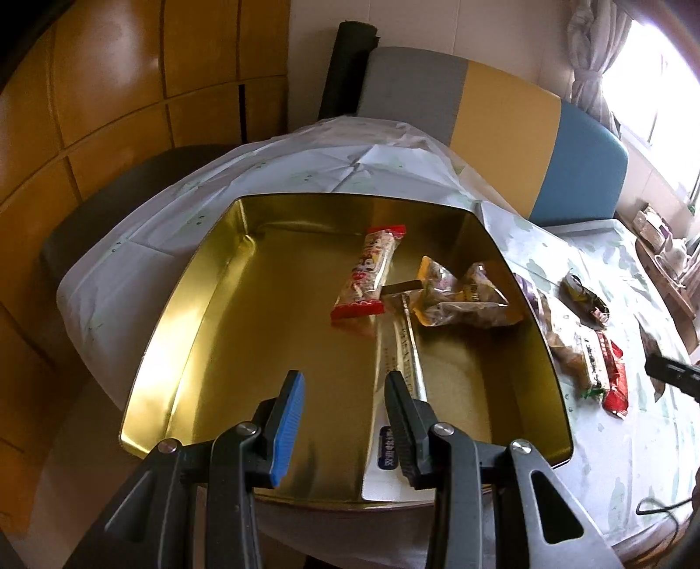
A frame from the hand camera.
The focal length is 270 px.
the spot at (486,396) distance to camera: 7 in
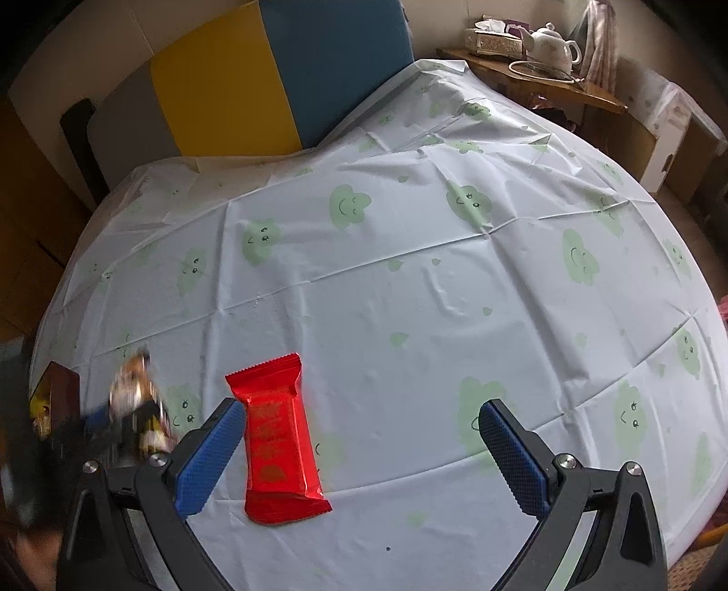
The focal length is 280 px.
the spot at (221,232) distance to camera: 11 in
